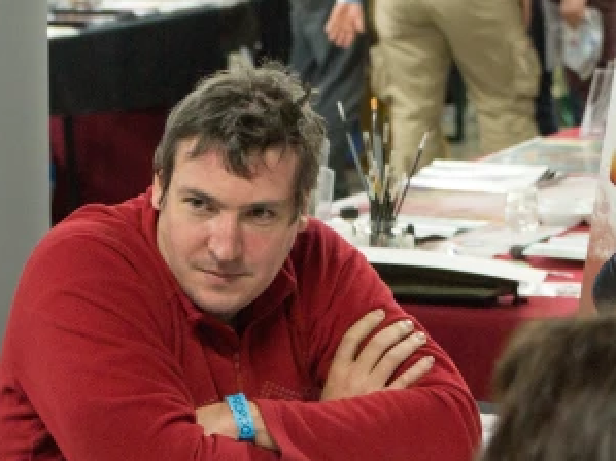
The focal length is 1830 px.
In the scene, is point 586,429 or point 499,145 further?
point 499,145

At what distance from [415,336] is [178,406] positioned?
418mm

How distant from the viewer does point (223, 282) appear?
91.4 inches

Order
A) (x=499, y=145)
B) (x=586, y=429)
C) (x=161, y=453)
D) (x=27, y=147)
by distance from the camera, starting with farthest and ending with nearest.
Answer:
(x=499, y=145), (x=27, y=147), (x=161, y=453), (x=586, y=429)

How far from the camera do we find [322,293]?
249 centimetres

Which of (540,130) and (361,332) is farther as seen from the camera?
(540,130)

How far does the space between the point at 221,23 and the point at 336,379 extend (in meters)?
4.76

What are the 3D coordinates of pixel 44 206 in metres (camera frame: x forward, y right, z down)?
(3.12, -0.45, -0.04)

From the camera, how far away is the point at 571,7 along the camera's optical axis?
6.02 meters

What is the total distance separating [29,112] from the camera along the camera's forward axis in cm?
301

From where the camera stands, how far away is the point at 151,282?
2.33 meters

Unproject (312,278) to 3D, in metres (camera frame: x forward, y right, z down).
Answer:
(2.50, 0.01, 0.07)

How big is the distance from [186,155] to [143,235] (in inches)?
5.0

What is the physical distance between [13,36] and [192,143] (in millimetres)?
738

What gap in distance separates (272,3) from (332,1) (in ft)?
1.11

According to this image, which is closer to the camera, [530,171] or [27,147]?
[27,147]

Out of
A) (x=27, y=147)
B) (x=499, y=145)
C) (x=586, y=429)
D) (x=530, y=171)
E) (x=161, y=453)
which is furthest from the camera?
(x=499, y=145)

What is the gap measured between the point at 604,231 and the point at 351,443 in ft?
1.64

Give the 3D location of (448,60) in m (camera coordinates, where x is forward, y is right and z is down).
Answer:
(6.43, 0.49, -0.59)

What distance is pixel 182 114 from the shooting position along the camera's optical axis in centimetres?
235

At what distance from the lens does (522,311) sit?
304cm

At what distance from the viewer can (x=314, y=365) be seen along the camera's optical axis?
2.48 meters

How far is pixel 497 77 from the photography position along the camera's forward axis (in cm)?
629
